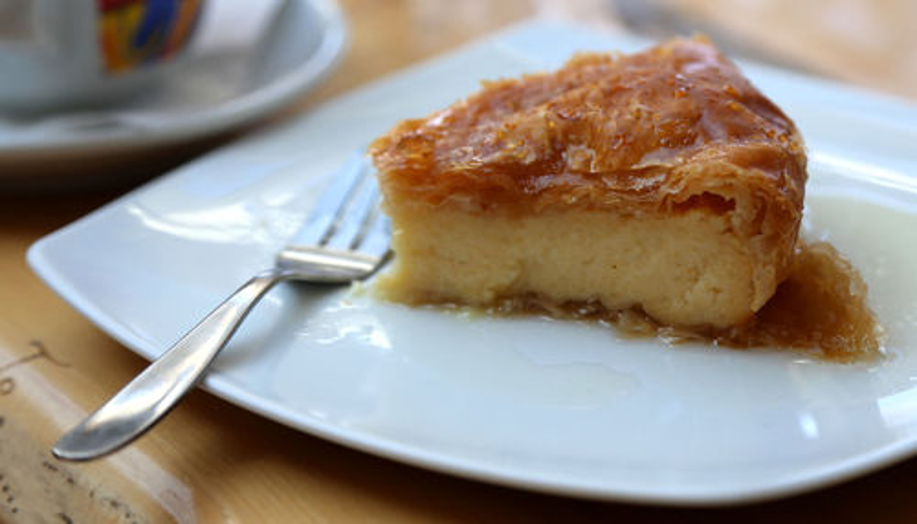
Guess how far the dessert slice at x=598, y=189 is from the lens. Give it in inches. Round it. Answer: 13
What is the maximum extent of the dessert slice at x=598, y=189? Give it in inches. Round it. Answer: 4
What is the length of the caramelized top crust at x=609, y=141 at its widest or tallest, whichever is longer? Give it in inches. Round it. Answer: 4
